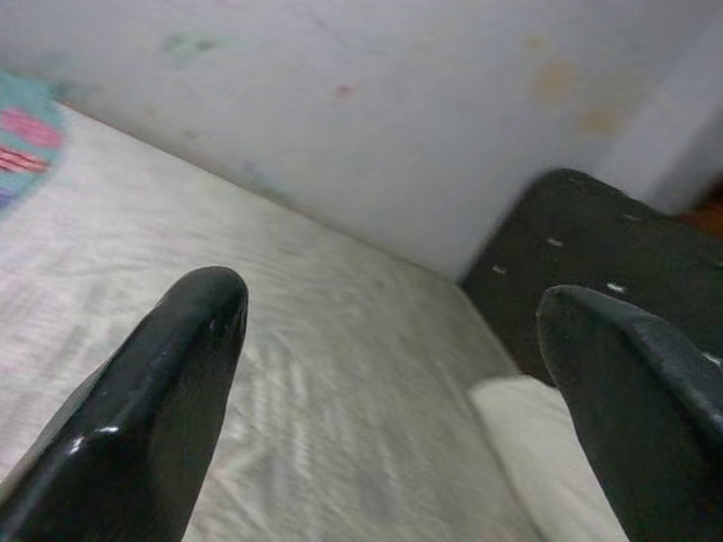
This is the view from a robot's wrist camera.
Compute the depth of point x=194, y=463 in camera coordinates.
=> Roughly 8 centimetres from the viewpoint.
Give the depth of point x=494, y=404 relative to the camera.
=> Approximately 92 centimetres.
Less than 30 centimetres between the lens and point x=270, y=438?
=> No
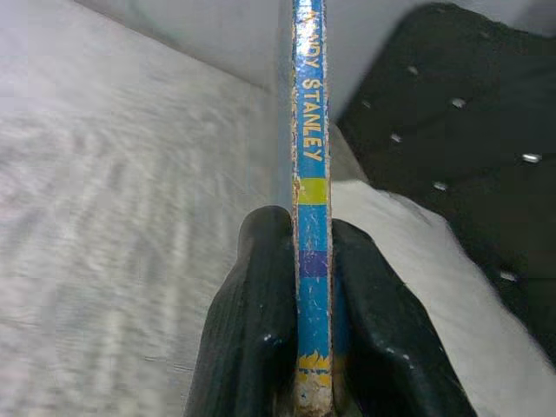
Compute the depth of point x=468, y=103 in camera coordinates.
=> Roughly 88 centimetres from the viewpoint.
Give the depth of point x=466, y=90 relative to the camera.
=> Approximately 89 centimetres.
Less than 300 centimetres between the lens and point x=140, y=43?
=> Yes
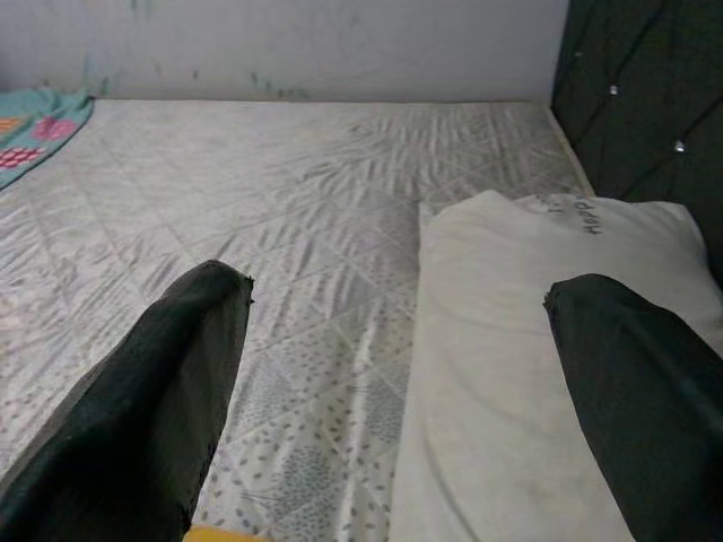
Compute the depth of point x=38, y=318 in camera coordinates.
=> Roughly 65 centimetres from the viewpoint.
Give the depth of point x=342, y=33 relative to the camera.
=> Approximately 121 centimetres.
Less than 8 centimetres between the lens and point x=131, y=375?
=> Yes
